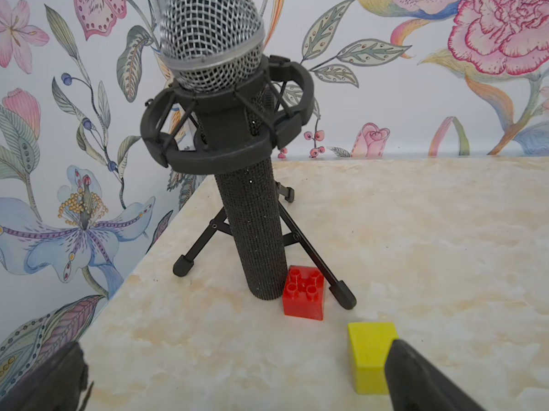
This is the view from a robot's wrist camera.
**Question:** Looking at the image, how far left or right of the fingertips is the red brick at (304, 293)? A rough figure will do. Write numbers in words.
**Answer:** Fifty-five millimetres right.

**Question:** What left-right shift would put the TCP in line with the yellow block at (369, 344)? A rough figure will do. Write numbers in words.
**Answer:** Eighty-four millimetres right.

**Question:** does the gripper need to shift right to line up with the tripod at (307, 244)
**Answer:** Yes.

